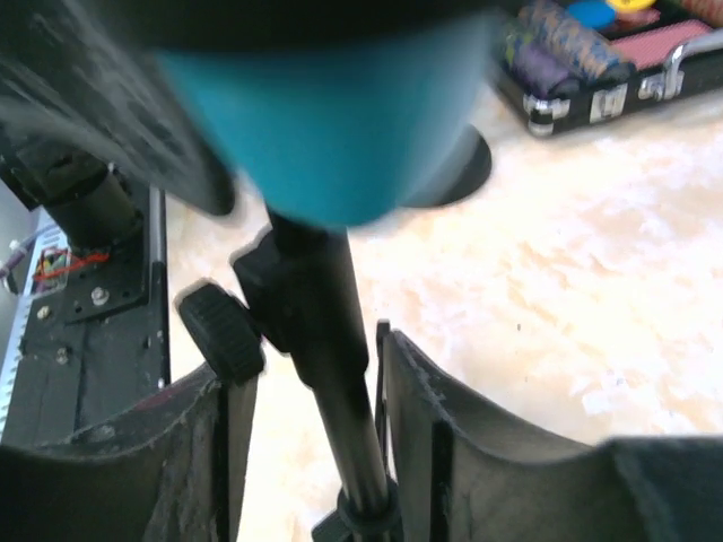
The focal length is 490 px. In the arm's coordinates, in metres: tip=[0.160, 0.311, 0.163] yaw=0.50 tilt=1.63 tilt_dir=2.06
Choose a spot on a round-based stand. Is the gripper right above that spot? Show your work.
Round-based stand: at (476, 169)
Spot straight below the gripper: (377, 509)
Offset right in the image: about 0.102 m
Offset up in the image: about 0.251 m
Image right, in the arm's axes = (cos(yaw), sin(yaw)) = (cos(0.50), sin(0.50)) = (0.878, 0.479)
Image up, in the arm's axes = (-sin(yaw), cos(yaw)) = (-0.479, 0.878)
Move = offset right * image right + offset up * image up = 0.102 * (0.878, 0.479) + 0.251 * (-0.479, 0.878) = (-0.031, 0.269) m
New position = tip + move = (0.160, 0.311) + (-0.031, 0.269) = (0.129, 0.580) m
Distance to move = sqrt((-0.031)^2 + 0.269^2) = 0.271 m
Lined up (within 0.02 m)? 0.271 >= 0.02, so no
